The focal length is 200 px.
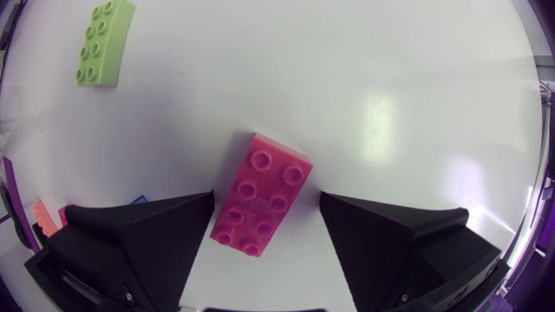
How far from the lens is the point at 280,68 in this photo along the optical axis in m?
0.101

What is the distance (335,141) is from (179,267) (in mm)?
104

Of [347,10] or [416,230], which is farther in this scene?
[347,10]

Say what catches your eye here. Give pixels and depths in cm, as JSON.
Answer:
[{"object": "long red brick", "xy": [259, 195], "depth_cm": 10.1}]

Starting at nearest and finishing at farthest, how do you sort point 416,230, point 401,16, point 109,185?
point 416,230 → point 401,16 → point 109,185

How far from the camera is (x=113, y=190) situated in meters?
0.116

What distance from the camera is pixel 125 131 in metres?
0.108

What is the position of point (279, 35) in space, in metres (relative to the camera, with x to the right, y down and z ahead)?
(0.005, -0.061, 0.098)

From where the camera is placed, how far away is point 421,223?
0.044m

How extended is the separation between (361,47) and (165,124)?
126 mm

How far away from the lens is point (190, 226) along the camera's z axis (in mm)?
84

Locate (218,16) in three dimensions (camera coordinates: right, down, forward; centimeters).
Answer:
(-3.1, -7.6, 9.6)

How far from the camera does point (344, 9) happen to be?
0.306 feet

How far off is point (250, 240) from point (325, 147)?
68 mm

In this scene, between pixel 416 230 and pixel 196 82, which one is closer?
pixel 416 230

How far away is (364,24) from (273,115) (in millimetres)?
82

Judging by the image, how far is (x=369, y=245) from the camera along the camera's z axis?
0.205ft

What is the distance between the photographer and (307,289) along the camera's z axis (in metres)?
0.129
